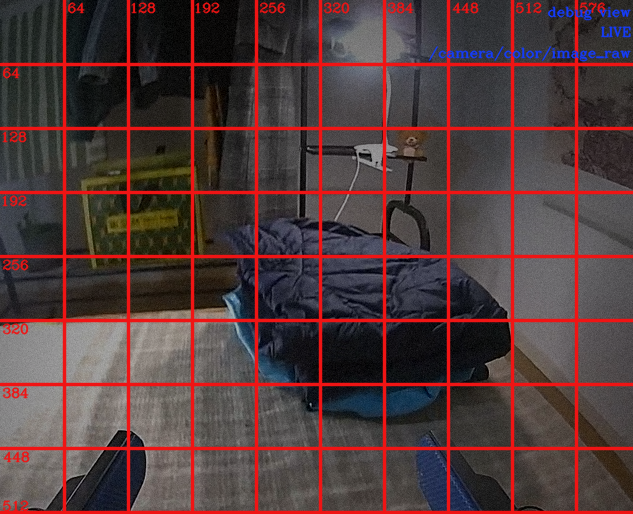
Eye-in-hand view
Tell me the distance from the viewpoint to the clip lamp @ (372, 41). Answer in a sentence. The clip lamp @ (372, 41) is at a depth of 83.1 centimeters.
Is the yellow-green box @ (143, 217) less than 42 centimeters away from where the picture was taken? No
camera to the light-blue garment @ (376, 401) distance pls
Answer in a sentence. The camera depth at the light-blue garment @ (376, 401) is 41.0 centimeters.
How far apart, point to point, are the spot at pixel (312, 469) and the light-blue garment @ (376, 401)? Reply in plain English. Straight-line distance, the spot at pixel (312, 469) to the light-blue garment @ (376, 401): 10.2 centimeters.
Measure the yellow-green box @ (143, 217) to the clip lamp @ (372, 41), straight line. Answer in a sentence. Measured point to point, the yellow-green box @ (143, 217) and the clip lamp @ (372, 41) are 73.1 centimeters apart.
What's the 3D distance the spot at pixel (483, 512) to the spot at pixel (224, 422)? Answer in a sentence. A straight line from the spot at pixel (483, 512) to the spot at pixel (224, 422) would be 38.6 centimeters long.
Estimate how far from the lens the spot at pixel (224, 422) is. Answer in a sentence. The picture puts the spot at pixel (224, 422) at a depth of 40.8 centimeters.
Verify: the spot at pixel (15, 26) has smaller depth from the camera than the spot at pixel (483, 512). No
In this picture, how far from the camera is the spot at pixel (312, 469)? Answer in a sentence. Seen from the camera, the spot at pixel (312, 469) lies at a depth of 35.5 centimeters.
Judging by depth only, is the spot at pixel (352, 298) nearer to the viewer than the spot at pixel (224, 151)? Yes
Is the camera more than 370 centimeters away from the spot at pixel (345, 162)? No
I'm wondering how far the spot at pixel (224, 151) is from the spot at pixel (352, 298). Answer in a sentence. distance from the spot at pixel (352, 298) to the spot at pixel (224, 151) is roughly 61.9 centimeters
